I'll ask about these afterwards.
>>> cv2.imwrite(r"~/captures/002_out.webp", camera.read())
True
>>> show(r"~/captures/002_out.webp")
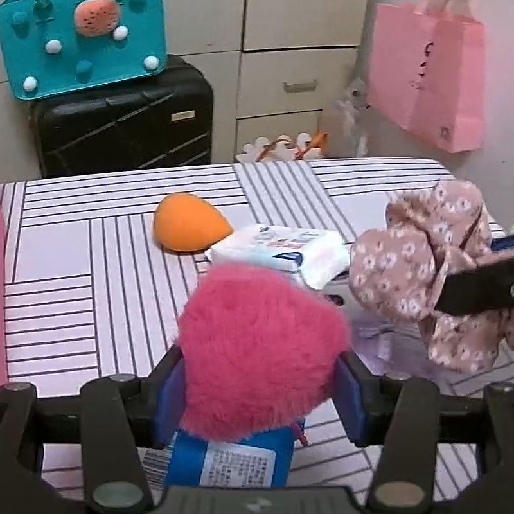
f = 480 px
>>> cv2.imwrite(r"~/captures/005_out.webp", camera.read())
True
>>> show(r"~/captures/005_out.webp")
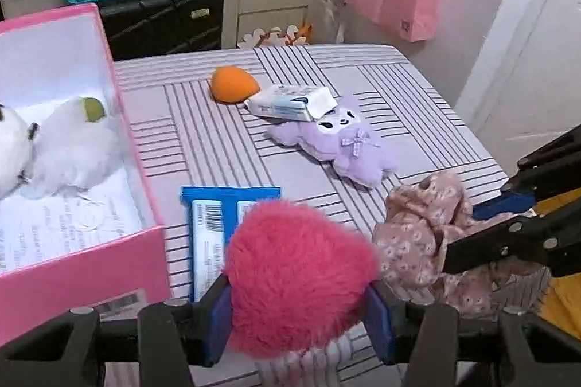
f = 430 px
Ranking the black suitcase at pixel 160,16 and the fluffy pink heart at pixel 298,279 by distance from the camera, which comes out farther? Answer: The black suitcase
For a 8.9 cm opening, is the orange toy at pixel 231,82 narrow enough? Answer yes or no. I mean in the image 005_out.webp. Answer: Yes
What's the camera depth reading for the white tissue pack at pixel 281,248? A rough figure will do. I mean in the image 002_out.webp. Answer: 27 cm
